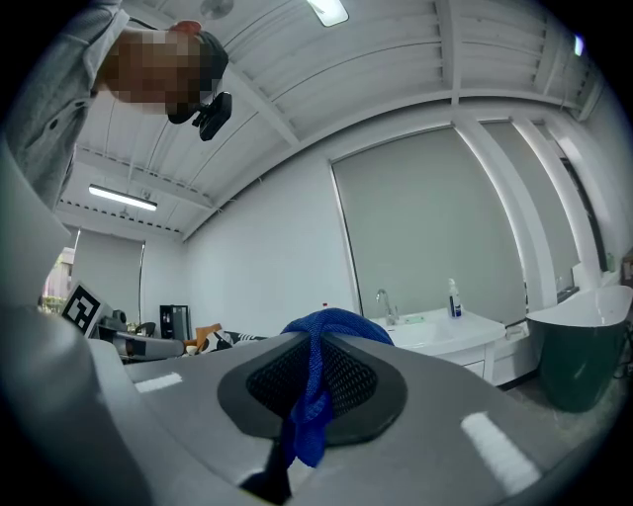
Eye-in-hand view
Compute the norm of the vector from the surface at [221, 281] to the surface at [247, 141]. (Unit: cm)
197.4

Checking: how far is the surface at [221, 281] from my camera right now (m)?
2.059

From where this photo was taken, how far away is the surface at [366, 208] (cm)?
134.5

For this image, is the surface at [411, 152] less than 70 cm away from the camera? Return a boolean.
False

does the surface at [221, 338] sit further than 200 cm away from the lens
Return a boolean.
False

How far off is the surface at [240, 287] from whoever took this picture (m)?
1.792

